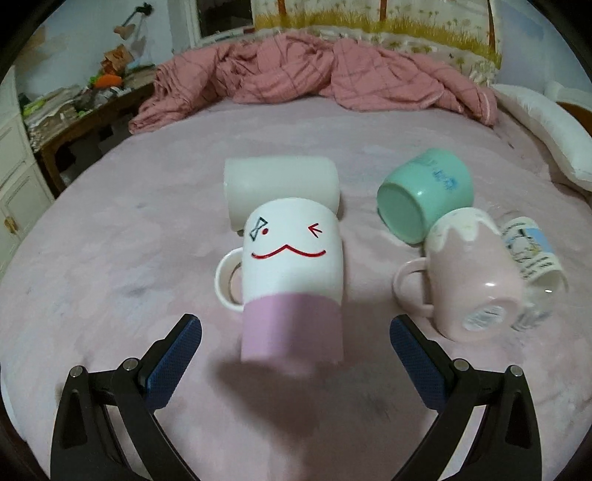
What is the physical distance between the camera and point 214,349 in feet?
0.514

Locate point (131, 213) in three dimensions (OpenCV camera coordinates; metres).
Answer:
(-0.263, -0.059, 0.291)

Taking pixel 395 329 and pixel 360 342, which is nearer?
pixel 395 329

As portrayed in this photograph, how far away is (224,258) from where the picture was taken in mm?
198

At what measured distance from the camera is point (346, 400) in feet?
0.422

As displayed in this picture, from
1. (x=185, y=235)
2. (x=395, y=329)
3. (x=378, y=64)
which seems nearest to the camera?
(x=395, y=329)

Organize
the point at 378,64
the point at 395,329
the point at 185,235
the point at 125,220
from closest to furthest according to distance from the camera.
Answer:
1. the point at 395,329
2. the point at 185,235
3. the point at 125,220
4. the point at 378,64

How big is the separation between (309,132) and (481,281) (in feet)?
1.438

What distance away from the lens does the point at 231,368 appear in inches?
5.81

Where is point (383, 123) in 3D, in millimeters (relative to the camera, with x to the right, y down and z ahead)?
(222, -321, 483)

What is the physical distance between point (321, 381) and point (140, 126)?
104.5 centimetres

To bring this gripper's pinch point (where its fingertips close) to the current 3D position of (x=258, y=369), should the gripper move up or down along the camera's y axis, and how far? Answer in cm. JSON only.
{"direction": "down", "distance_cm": 5.0}

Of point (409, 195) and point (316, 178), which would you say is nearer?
point (409, 195)

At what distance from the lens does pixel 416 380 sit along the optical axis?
73 millimetres

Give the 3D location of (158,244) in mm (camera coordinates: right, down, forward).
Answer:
(-166, -7, 238)

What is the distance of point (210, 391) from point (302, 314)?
97mm

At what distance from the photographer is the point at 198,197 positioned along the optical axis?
0.984ft

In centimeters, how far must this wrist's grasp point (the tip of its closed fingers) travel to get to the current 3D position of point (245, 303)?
3.3

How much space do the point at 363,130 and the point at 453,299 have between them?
1.463ft

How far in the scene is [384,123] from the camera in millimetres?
482

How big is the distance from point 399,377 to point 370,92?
2.602ft

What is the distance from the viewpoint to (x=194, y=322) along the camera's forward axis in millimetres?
100

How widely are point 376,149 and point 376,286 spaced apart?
298 millimetres

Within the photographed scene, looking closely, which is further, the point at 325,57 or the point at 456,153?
the point at 325,57

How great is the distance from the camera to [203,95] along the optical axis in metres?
0.691

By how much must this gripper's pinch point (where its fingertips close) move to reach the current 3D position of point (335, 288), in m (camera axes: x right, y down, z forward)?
(0.022, -0.014, 0.005)

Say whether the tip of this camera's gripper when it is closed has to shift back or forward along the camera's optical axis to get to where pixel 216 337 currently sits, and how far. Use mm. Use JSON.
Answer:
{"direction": "forward", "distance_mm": 35}
